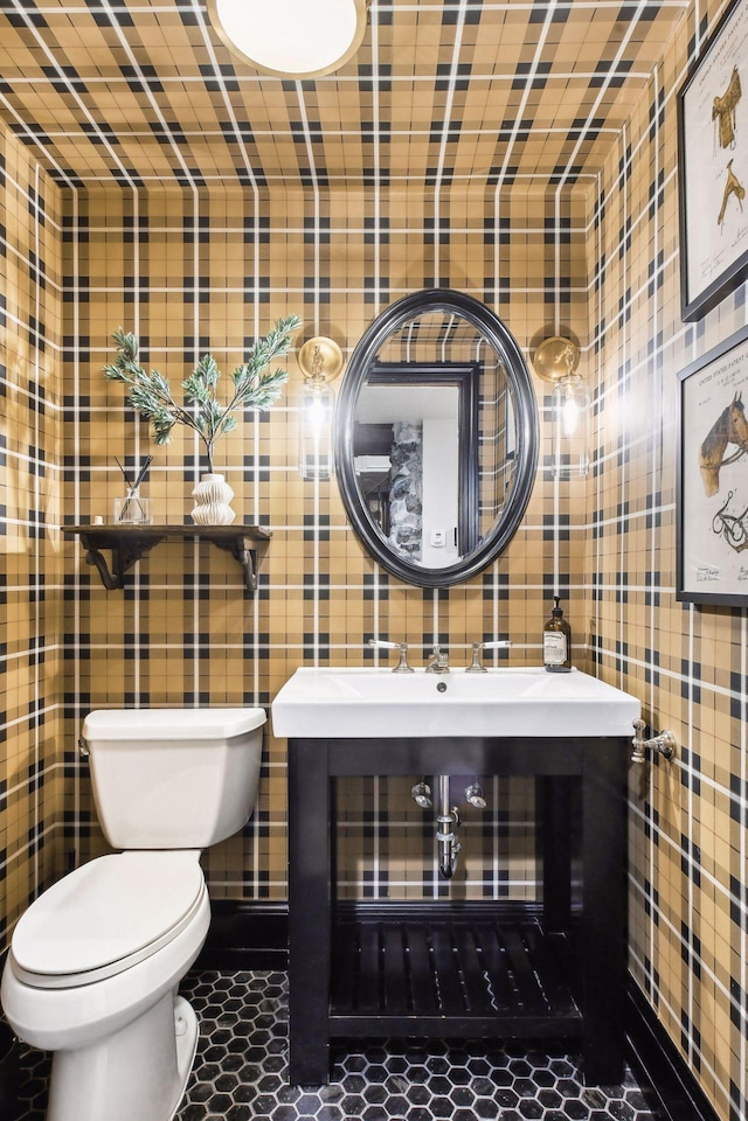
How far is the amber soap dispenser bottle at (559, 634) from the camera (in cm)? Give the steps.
Endpoints: (556, 596), (557, 672)
True span ≈ 22.8 cm
Span in the image = √((557 - 556)² + (672 - 596)²) = 76 px
Focal length ≈ 650 px
Distance = focal length × true span / span in the image = 650 × 22.8 / 76 = 195.0 cm
